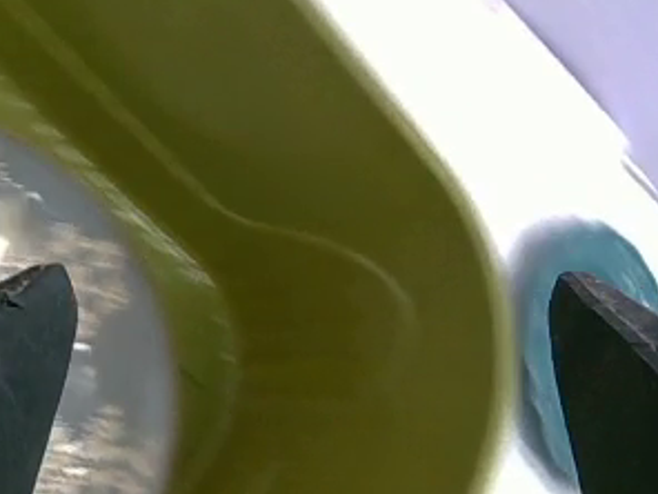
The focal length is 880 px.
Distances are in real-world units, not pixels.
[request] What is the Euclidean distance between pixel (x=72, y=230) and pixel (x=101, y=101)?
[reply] My estimate is 5.2 cm.
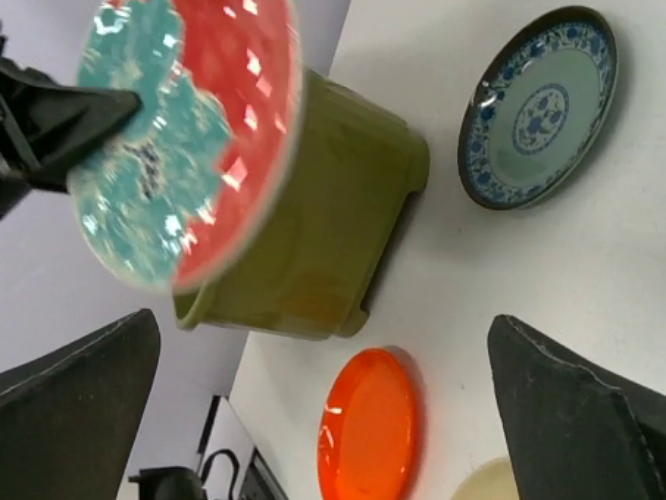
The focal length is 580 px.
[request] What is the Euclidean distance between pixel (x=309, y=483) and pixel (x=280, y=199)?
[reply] My estimate is 29.8 cm.
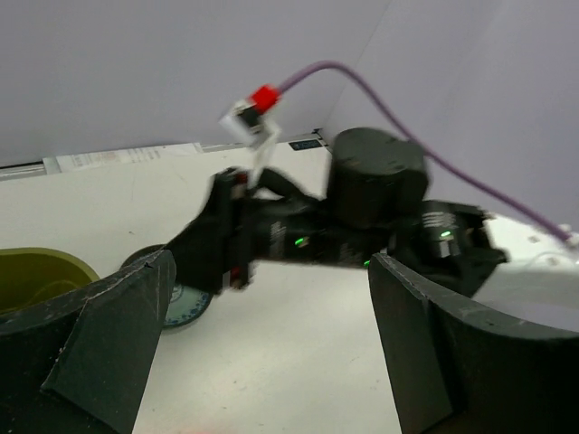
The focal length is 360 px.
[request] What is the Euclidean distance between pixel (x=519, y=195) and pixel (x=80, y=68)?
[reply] My estimate is 84.9 cm.
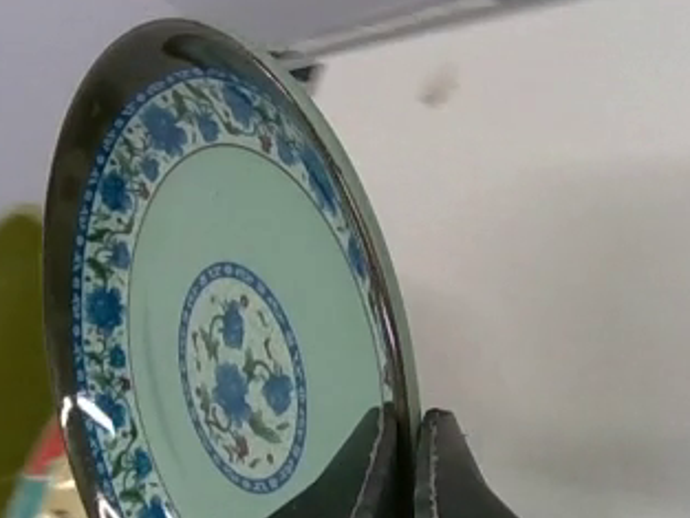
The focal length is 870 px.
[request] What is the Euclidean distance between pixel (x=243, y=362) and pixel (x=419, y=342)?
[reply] My estimate is 33.9 cm.
